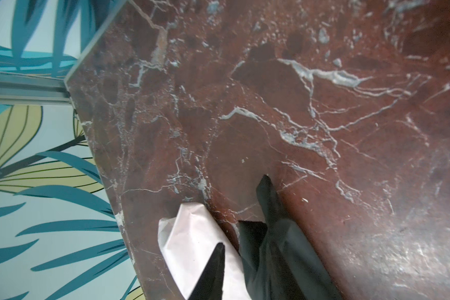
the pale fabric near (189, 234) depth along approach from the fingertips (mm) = 51
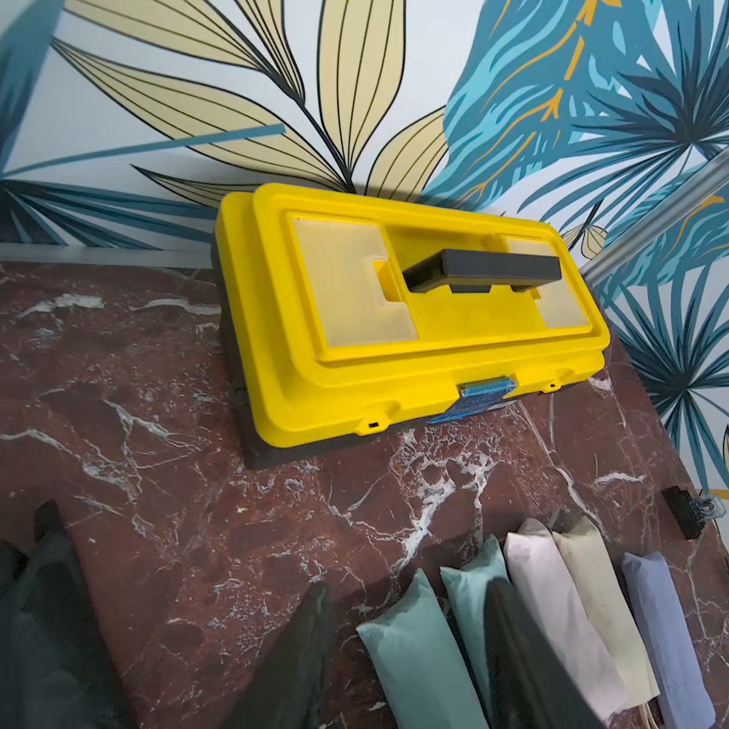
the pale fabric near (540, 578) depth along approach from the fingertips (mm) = 219
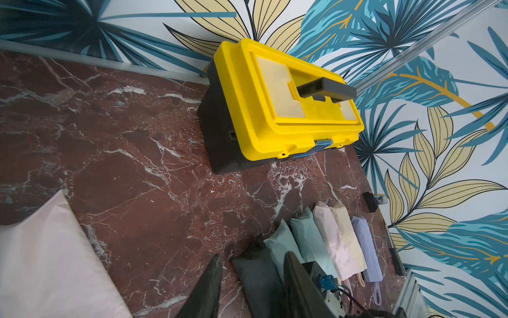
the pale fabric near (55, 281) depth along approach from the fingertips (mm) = 53
